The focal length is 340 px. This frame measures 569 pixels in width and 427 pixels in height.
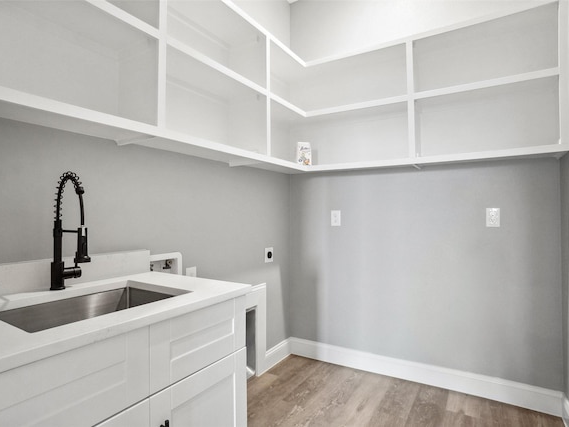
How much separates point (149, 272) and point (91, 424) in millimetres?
803

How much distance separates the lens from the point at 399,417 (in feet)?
6.40

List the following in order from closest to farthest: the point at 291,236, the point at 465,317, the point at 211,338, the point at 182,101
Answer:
the point at 211,338 → the point at 182,101 → the point at 465,317 → the point at 291,236

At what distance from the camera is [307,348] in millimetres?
2779

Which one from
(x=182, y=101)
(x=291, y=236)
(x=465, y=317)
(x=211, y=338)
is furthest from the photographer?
(x=291, y=236)

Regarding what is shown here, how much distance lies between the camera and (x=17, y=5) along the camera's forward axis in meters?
1.21

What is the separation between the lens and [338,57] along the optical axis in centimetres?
241

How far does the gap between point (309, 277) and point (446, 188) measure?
123cm

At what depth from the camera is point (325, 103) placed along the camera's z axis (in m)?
2.77

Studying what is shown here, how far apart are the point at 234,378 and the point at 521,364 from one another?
1.84m

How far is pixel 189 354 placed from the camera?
43.8 inches

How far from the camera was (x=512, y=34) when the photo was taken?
7.02 ft

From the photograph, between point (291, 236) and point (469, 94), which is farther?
point (291, 236)

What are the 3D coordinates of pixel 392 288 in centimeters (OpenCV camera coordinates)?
(78, 55, 248)

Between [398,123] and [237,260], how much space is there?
1.51 m

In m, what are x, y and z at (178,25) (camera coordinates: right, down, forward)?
(-0.60, -1.06, 1.89)

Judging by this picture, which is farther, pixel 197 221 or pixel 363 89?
pixel 363 89

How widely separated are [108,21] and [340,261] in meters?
2.11

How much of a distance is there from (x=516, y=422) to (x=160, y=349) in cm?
205

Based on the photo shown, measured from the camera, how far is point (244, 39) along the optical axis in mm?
2132

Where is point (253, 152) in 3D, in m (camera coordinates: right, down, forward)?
(-0.18, -0.36, 1.97)

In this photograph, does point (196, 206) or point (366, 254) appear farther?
point (366, 254)

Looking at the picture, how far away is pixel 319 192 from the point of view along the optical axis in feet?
9.08
